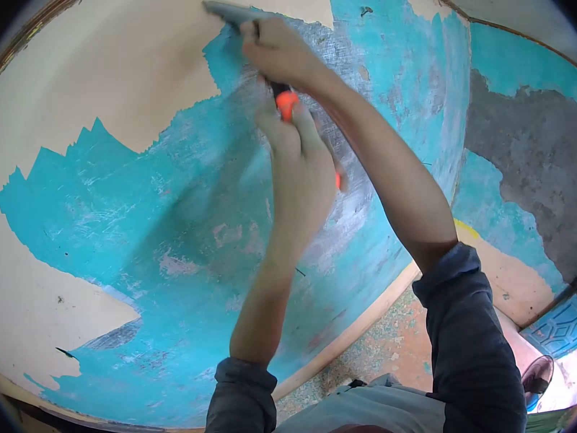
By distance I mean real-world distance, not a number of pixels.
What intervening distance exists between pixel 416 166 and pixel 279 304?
21.2 centimetres

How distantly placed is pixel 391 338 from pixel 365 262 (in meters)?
1.478

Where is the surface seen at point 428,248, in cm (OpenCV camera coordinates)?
(16.4, 3.6, 22.2)

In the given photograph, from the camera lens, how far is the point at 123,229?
281mm

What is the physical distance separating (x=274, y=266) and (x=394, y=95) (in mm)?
591

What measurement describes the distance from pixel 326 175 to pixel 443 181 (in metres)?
1.460

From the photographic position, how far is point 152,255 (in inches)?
13.02

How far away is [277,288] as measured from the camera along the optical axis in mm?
227

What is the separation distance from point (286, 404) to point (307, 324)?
140.1 cm

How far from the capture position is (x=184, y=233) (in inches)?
14.25

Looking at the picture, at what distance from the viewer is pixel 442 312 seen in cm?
18.4

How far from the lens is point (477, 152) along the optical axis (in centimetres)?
114.8

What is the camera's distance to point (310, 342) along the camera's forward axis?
1035 millimetres

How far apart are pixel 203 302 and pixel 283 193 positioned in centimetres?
40.0

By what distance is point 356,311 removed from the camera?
128.6 centimetres

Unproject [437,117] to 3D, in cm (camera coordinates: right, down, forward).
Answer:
(64.7, -44.1, 74.2)

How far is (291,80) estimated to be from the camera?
187mm

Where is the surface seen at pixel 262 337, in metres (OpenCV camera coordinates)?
(-0.036, 0.160, 0.262)
